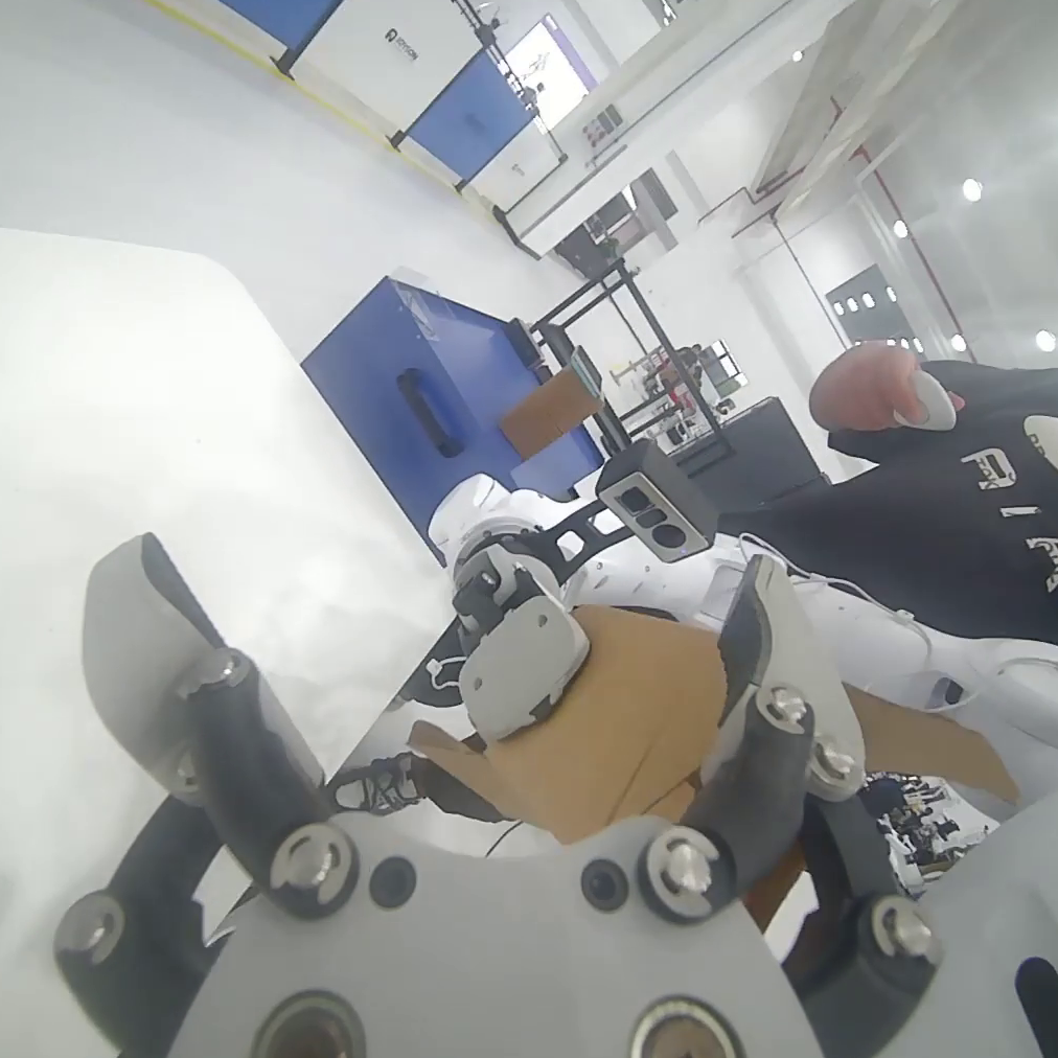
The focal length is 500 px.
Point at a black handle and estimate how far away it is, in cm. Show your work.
Pixel: (411, 382)
Edges: (404, 370), (453, 457)
Span in the image = sqrt((453 - 404)^2 + (457 - 370)^2) = 100 px
Physical span ≈ 14.2 cm
Depth = focal length * physical span / span in the image = 500 * 14.2 / 100 = 71.0 cm
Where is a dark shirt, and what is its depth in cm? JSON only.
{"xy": [1010, 524], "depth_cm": 54.5}
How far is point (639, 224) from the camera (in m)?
6.731
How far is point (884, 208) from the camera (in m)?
6.115
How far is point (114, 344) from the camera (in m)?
0.478
